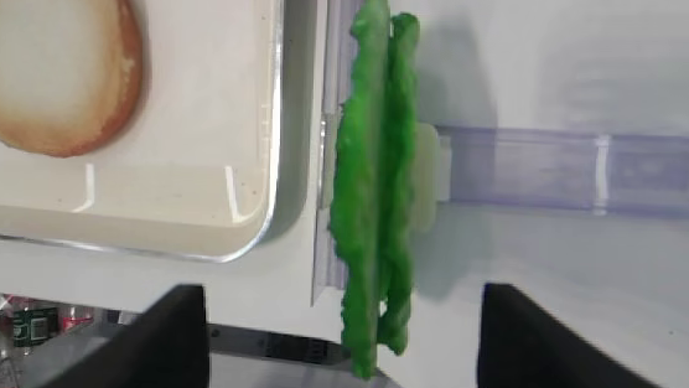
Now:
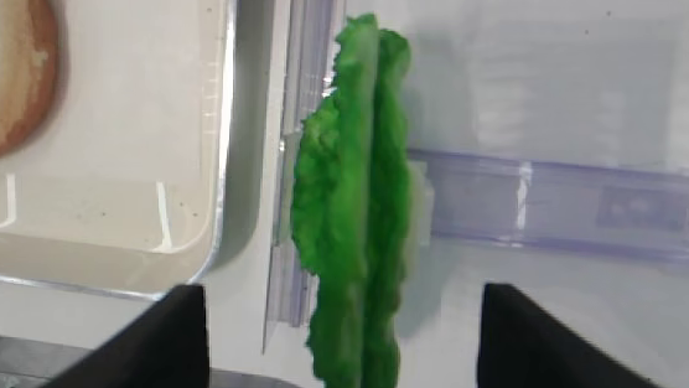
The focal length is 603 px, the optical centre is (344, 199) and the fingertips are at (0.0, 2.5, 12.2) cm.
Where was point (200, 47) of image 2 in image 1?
[255, 50]
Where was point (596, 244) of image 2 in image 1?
[610, 205]
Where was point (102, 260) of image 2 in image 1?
[177, 232]
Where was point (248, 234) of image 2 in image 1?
[300, 206]
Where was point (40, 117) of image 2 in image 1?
[128, 113]
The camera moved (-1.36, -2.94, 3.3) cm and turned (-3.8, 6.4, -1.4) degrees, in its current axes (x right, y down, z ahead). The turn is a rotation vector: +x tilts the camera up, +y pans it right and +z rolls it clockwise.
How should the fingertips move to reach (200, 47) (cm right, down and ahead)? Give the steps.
Match in image 1: (255, 50)
Lens distortion: small
Corrected for the turn = (255, 50) rotated by (3.8, -6.4, 1.4) degrees = (187, 0)
Shift in y = 0 − 47 = -47 px
Pixels from centre = 0 − 199 = -199 px
Depth = (focal length × move down − pixels from centre × move ahead) / shift = (603 × (-2.94) − (-199) × 3.3) / (-47) = (-1772.82 − (-656.7)) / (-47) = -1116.12 / (-47) = 23.7 cm
Right of the camera = (x − centre x) × depth / focal length = (200 − 344) × 23.7 / 603 = -5.7 cm
Down from the camera = (y − centre y) × depth / focal length = (47 − 199) × 23.7 / 603 = -6.0 cm
From the fingertips = (right, down, depth) − fingertips = (-5.7, -6.0, 23.7) − (0.0, 2.5, 12.2) = (-5.7, -8.5, 11.5) cm
Is that point where the fingertips would close? no
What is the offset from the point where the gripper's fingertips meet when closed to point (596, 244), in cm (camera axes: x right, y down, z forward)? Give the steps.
Match in image 1: (610, 205)
Lens distortion: small
Corrected for the turn = (610, 205) rotated by (3.8, -6.4, 1.4) degrees = (534, 171)
Shift in y = 171 − 244 = -73 px
Pixels from centre = 171 − 199 = -28 px
Depth = (focal length × move down − pixels from centre × move ahead) / shift = (603 × (-2.94) − (-28) × 3.3) / (-73) = (-1772.82 − (-92.4)) / (-73) = -1680.42 / (-73) = 23.0 cm
Right of the camera = (x − centre x) × depth / focal length = (596 − 344) × 23.0 / 603 = 9.6 cm
Down from the camera = (y − centre y) × depth / focal length = (244 − 199) × 23.0 / 603 = 1.7 cm
From the fingertips = (right, down, depth) − fingertips = (9.6, 1.7, 23.0) − (0.0, 2.5, 12.2) = (9.6, -0.8, 10.8) cm
Is that point where the fingertips would close? no
